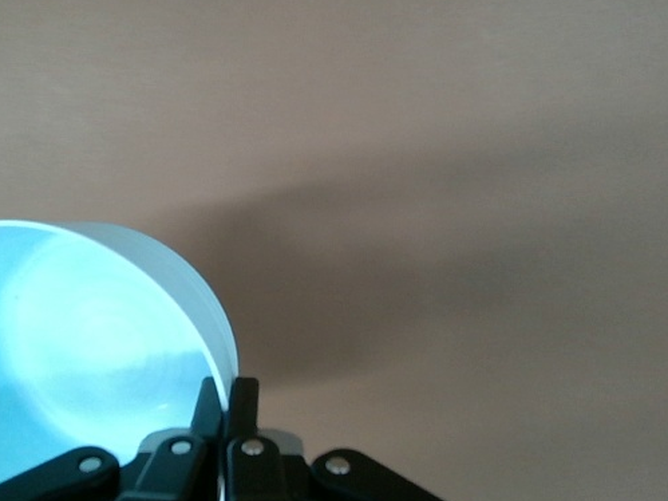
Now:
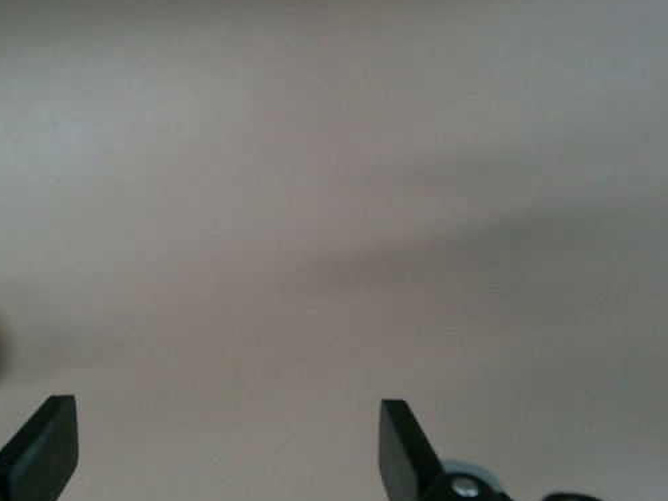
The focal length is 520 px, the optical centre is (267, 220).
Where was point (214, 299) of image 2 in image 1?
hidden
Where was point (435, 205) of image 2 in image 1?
[573, 197]
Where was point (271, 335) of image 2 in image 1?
[295, 406]
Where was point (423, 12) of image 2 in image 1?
out of view
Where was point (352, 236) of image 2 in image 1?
[436, 245]
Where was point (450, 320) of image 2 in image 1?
[584, 383]
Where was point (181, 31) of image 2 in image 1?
out of view
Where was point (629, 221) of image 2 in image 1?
out of view
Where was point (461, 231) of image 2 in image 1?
[610, 239]
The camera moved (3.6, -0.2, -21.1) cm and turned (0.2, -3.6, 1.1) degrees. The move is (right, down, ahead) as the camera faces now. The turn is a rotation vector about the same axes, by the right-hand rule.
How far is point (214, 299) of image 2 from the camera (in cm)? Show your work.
In image 1: hidden, so can't triangulate
Estimated depth ≈ 52.5 cm
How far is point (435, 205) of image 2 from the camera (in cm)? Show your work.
In image 1: (573, 197)
Lens distortion: small
Without the rotation = (573, 197) rotated by (-0.2, 3.6, -1.1) degrees = (618, 191)
Parallax in x = 618 - 435 = 183 px
Pixels from centre = 618 - 267 = 351 px
Depth = (focal length · move right - pixels from centre · move ahead) / parallax = (520 · 3.6 - 351 · (-21.1)) / 183 = (1872 - (-7406.1)) / 183 = 9278.1 / 183 = 50.7 cm
